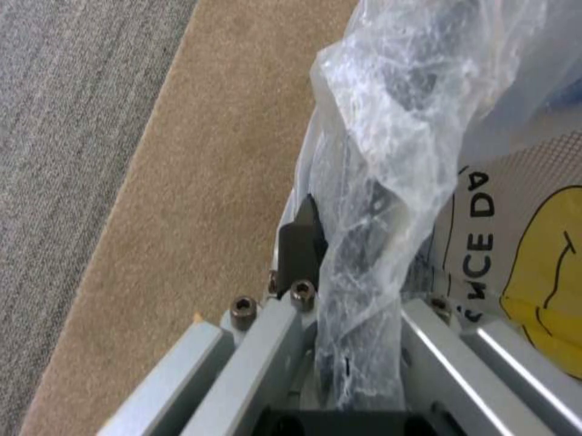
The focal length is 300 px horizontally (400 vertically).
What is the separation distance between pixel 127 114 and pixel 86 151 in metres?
0.069

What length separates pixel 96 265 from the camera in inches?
15.29

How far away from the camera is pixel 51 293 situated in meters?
0.389

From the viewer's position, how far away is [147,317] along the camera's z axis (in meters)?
0.375

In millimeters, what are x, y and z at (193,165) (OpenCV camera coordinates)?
(-134, -57, 410)

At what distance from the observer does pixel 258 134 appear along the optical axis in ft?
1.363

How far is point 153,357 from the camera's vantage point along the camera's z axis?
1.201ft

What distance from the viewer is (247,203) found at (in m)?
0.398

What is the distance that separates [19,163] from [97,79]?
0.143 meters

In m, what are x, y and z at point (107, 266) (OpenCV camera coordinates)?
(-0.243, 0.045, 0.388)

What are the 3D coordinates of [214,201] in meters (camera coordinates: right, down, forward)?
(-0.102, -0.019, 0.400)

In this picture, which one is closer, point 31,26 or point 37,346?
point 37,346

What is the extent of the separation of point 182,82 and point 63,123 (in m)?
0.183

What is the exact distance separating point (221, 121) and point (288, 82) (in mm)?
106

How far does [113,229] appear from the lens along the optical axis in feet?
1.298

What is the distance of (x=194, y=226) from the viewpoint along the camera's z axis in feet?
1.294

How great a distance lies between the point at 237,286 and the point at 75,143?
293mm

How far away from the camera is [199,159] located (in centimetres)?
41.1

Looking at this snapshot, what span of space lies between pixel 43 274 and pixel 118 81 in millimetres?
231

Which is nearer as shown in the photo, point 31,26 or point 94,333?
point 94,333
